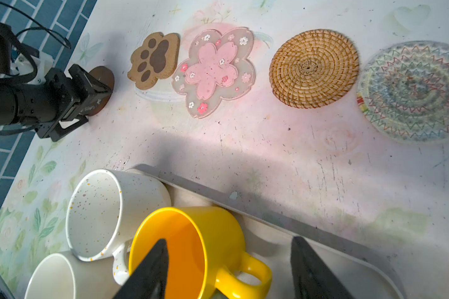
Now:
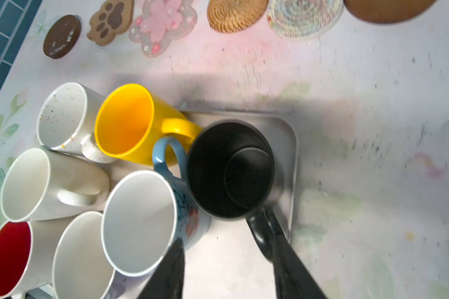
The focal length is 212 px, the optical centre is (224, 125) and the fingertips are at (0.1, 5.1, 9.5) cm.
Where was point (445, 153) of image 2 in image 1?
out of view
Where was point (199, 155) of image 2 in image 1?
out of view
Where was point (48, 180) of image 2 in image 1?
out of view
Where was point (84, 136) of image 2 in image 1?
[117, 247]
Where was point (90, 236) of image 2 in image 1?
out of view
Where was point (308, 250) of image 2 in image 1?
out of view
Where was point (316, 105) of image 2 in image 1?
[438, 258]
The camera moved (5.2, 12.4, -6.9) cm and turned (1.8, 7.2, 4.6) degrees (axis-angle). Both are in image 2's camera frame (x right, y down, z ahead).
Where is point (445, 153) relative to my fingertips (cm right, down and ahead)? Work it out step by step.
Same point in image 1: out of view, so can't triangulate
Depth by eye ≈ 21.6 cm
Right of the camera ≈ 22.6 cm
Down from the camera ≈ 2.7 cm
From the fingertips = (right, down, depth) - fingertips = (22.6, 2.7, 21.6) - (0.1, 5.1, 9.5) = (22.5, -2.4, 12.1) cm
Between the fingers? no
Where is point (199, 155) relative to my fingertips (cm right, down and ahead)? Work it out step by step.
Same point in image 1: out of view, so can't triangulate
Depth by eye ≈ 21.4 cm
Right of the camera = (x - centre x) · depth / focal length = (199 - 224) · 21.4 / 212 = -2.5 cm
Down from the camera = (y - centre y) · depth / focal length = (155 - 125) · 21.4 / 212 = 3.0 cm
From the fingertips = (right, down, depth) - fingertips = (-2.5, 3.0, 21.4) - (0.1, 5.1, 9.5) = (-2.6, -2.1, 11.9) cm
Between the fingers? no
